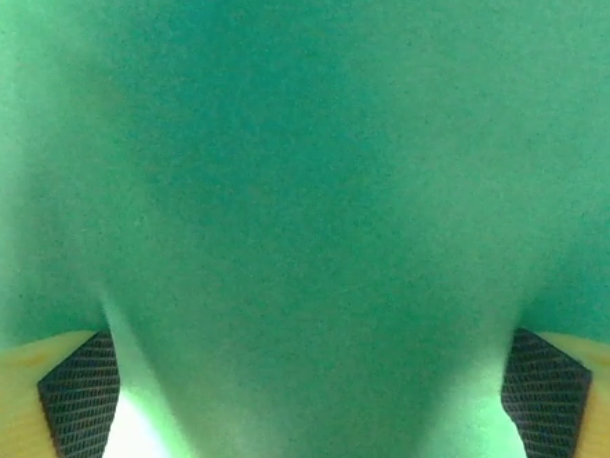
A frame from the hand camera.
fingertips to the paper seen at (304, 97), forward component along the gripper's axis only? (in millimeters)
6mm
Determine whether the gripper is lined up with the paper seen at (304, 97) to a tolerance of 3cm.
no
